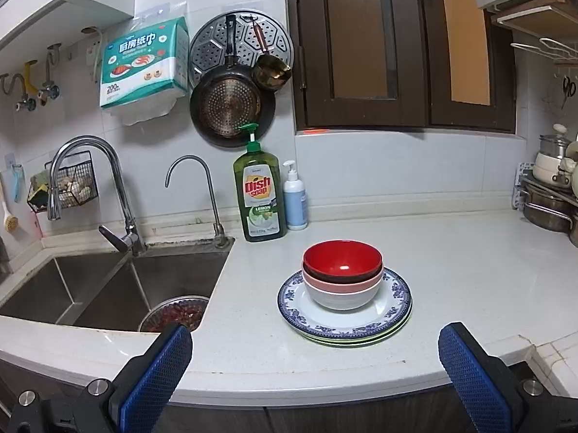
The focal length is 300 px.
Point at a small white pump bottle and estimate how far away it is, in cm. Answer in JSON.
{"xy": [295, 199], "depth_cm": 75.3}
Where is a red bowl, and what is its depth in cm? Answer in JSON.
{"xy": [342, 260], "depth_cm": 50.2}
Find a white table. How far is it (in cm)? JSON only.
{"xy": [489, 269], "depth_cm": 54.7}
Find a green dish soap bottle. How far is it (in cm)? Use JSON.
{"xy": [259, 196], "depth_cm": 69.4}
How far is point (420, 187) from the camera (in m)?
0.83
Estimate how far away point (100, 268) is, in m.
0.74
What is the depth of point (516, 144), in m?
0.77
